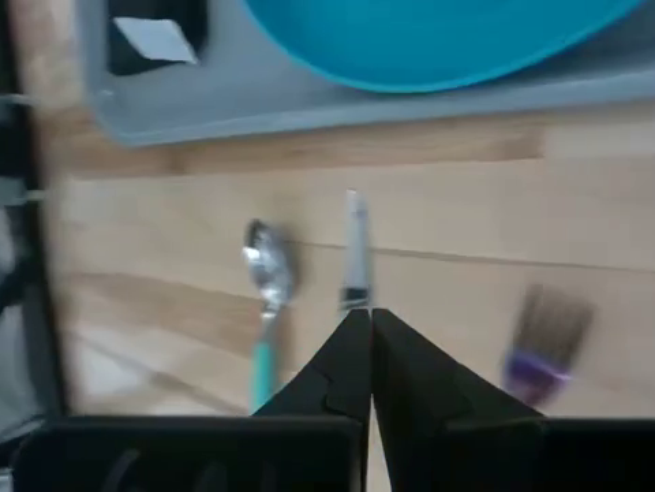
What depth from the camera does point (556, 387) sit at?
0.19 meters

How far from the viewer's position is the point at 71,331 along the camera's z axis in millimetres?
537

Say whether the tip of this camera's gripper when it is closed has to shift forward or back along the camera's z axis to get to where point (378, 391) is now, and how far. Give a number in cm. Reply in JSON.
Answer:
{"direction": "back", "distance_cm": 1.9}

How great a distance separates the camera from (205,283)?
34.5cm

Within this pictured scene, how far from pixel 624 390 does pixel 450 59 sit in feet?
0.49

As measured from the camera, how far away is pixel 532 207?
18.9 centimetres

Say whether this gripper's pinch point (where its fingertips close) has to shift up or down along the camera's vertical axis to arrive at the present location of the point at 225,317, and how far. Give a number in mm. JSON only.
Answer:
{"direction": "down", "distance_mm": 35}

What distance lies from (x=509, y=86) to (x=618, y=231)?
0.07m

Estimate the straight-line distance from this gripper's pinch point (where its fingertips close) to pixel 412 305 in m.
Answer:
0.13

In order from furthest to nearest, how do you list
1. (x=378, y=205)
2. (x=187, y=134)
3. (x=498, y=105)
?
1. (x=187, y=134)
2. (x=378, y=205)
3. (x=498, y=105)

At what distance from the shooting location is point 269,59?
0.865 feet

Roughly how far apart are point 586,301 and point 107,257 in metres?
0.42

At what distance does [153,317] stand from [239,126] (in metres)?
0.22

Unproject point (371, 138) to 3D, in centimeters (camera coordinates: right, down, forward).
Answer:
(2.3, -5.6, 23.3)

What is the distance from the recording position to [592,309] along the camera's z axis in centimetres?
18.1

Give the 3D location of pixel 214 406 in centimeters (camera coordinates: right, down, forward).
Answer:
(-9.3, 13.3, 36.5)

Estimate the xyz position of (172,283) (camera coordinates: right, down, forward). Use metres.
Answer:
(-0.131, 0.032, 0.373)

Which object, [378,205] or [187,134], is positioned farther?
[187,134]

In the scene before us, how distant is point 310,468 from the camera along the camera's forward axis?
0.04m

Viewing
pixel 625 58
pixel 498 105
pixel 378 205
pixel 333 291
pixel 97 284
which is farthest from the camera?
pixel 97 284

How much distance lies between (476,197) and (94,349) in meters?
0.47

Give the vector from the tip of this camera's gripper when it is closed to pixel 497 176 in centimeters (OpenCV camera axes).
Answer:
(6.5, -5.0, 8.8)

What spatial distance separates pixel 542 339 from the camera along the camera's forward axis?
19.4 centimetres

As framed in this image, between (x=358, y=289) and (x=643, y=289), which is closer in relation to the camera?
(x=643, y=289)

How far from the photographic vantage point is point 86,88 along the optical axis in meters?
0.36

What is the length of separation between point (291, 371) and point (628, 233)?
21.2 cm

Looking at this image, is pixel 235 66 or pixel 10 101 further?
pixel 10 101
